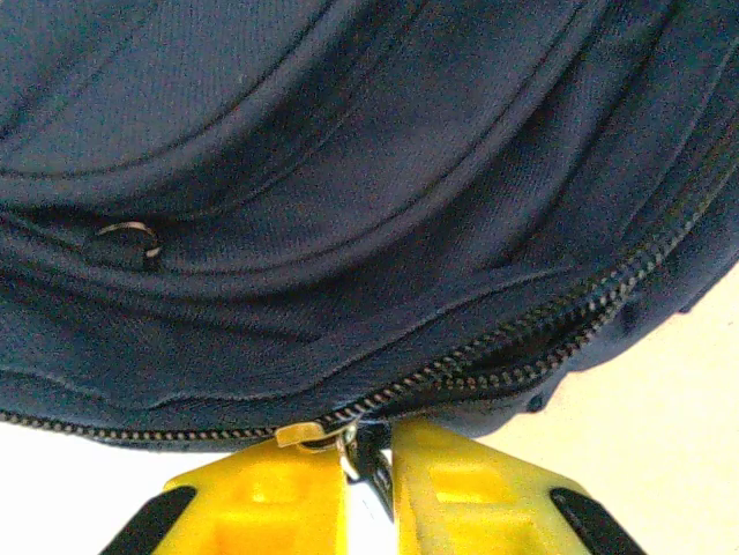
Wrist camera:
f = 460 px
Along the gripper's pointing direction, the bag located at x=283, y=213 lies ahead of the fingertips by 0.017m.
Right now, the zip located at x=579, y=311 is 0.048m from the gripper tips.
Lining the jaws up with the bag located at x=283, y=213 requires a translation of 0.018m to the left and 0.043m up.
